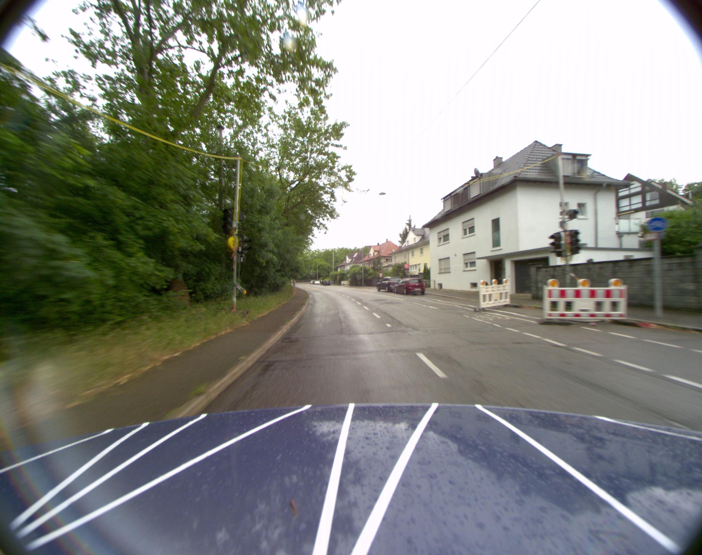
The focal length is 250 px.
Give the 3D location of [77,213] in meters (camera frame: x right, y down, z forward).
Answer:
(-5.39, -1.31, 4.82)

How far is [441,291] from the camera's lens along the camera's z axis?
23624 millimetres

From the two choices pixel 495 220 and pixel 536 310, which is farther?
pixel 495 220

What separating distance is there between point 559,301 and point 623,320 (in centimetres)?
172

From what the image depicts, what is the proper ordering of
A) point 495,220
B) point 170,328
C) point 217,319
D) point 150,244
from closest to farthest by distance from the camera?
point 170,328 → point 150,244 → point 217,319 → point 495,220

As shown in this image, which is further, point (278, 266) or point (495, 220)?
point (495, 220)

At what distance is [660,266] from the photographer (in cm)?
792

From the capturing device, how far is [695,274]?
23.7ft

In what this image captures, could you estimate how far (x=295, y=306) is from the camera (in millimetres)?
14773

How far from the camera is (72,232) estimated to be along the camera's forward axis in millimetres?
4873

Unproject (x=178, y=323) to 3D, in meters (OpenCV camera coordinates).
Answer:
(-4.63, 1.16, 6.58)

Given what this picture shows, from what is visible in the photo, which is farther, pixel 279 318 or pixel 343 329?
pixel 279 318

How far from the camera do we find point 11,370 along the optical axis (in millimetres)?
3366

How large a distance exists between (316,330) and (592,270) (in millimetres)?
11333

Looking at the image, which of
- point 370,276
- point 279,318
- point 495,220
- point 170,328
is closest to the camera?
point 170,328

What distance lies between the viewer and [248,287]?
17.8 meters

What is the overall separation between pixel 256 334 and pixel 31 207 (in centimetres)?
499

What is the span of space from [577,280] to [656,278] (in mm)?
1919

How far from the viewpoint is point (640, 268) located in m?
8.47

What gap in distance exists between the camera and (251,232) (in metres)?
11.6

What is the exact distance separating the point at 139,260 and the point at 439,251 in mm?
25603

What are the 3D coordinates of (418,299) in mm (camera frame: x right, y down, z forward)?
(4690, 1367, 17466)

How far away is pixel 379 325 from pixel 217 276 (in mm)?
7461
